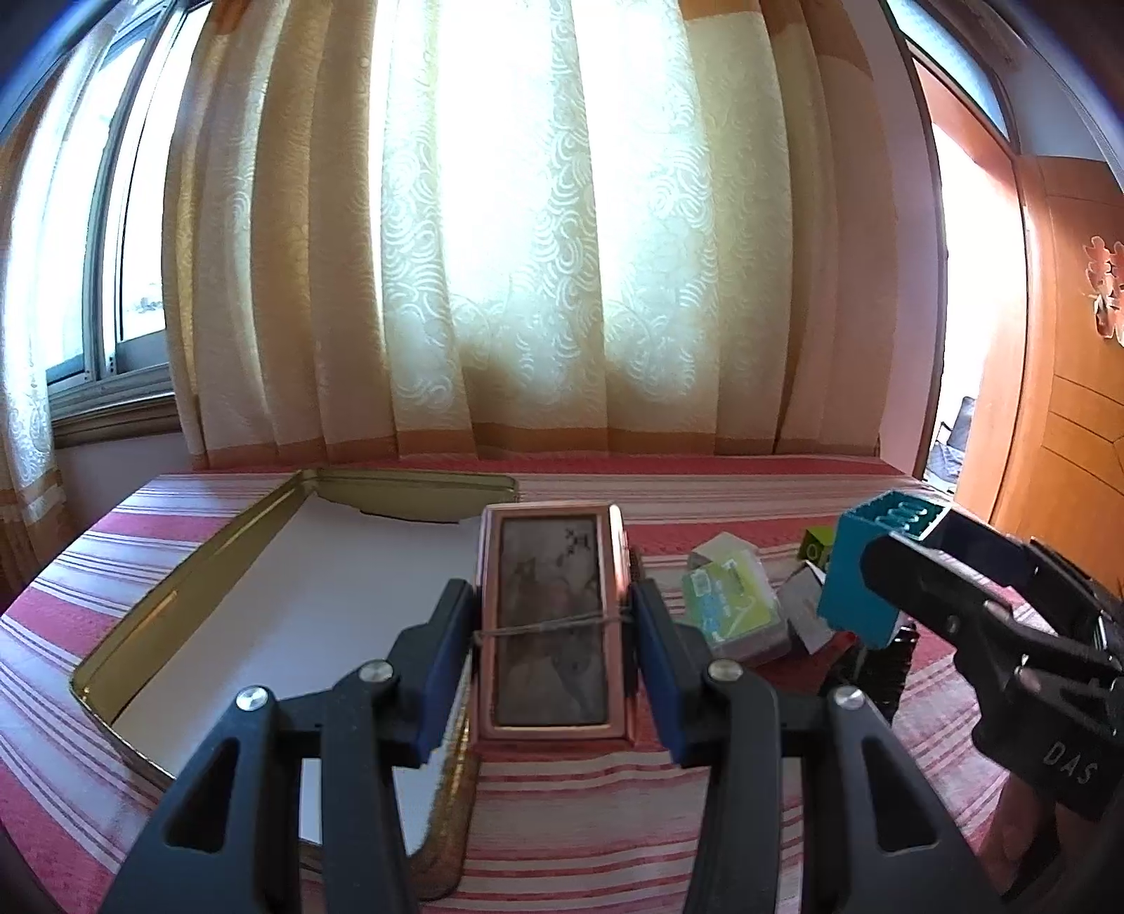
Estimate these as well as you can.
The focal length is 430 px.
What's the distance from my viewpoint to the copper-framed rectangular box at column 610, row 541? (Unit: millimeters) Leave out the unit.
120
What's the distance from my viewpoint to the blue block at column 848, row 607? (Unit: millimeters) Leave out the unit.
110
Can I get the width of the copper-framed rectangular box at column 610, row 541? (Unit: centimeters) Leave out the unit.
3.6
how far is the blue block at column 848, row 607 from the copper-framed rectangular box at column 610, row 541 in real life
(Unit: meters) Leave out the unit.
0.084
